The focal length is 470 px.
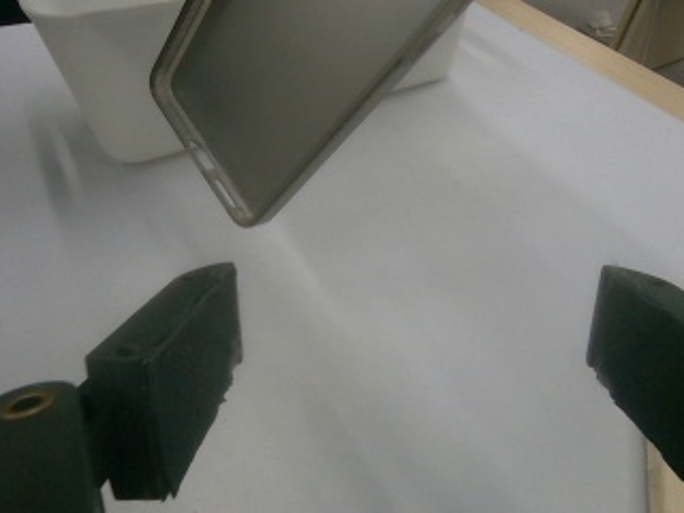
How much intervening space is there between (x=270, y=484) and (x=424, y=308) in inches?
4.18

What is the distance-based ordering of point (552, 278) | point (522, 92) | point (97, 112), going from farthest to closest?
point (522, 92)
point (97, 112)
point (552, 278)

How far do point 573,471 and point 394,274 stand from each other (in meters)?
0.121

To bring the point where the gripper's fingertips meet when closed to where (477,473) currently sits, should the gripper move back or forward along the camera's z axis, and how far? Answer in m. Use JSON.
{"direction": "forward", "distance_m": 0.072}

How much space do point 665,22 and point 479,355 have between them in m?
1.950

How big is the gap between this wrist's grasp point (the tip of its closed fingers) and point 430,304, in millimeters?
128

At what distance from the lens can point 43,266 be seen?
0.249 m

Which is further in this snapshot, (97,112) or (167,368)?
(97,112)

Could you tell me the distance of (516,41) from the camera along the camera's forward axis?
1.369 feet

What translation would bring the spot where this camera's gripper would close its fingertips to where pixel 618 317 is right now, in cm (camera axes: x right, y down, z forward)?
(3.6, 0.5, -2.7)

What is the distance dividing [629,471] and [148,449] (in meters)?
0.195

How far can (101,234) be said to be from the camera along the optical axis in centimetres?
26.3

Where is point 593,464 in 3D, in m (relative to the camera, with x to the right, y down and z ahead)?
(0.104, 0.086, 0.184)

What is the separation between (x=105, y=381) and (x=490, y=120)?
1.082 ft

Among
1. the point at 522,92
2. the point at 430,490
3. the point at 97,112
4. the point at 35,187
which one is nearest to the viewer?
the point at 430,490

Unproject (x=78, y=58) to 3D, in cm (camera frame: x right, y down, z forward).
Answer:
(-13.2, -9.9, 24.1)

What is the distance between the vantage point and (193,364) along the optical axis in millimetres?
77

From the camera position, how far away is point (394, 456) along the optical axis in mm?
188

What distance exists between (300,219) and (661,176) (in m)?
0.246

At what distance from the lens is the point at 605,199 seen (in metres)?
0.286

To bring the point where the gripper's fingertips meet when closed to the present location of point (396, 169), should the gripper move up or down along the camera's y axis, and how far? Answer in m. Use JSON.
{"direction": "up", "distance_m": 0.063}

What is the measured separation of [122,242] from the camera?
0.260m

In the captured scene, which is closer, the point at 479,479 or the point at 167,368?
the point at 167,368

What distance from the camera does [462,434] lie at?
0.193 meters

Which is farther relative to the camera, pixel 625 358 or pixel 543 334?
pixel 543 334

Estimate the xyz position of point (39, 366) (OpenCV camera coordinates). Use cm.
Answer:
(-13.3, 4.9, 21.4)

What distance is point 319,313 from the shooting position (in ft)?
0.761
